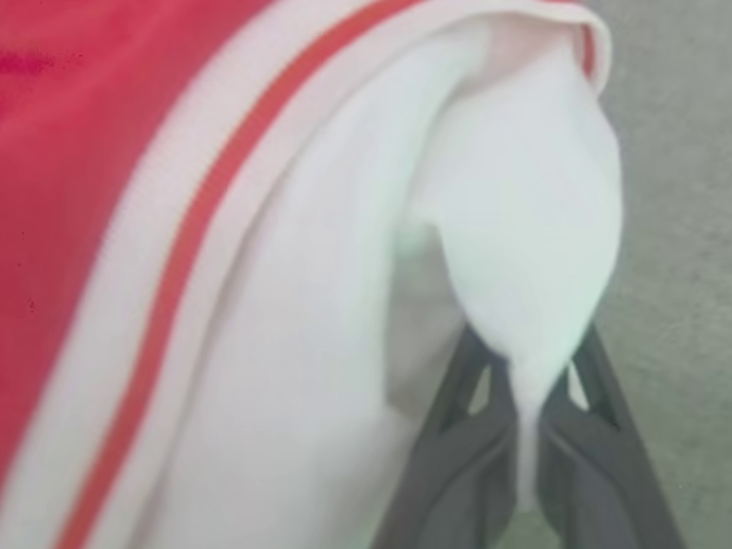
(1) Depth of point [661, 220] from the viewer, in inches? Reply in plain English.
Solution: I'd say 7.1 inches.
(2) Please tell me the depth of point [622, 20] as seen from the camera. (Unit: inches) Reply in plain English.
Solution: Point [622, 20] sits about 7.9 inches away.
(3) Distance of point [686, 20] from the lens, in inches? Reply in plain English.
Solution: Depth: 8.0 inches.
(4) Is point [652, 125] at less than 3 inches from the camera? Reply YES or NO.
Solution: NO
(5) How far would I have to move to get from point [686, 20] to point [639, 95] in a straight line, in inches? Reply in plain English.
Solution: About 1.4 inches.
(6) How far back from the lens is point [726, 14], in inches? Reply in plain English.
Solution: Roughly 8.1 inches.
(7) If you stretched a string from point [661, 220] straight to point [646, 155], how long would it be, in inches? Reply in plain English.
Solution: Estimated: 0.8 inches.
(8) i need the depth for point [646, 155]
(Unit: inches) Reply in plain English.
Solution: Point [646, 155] sits about 7.3 inches away.
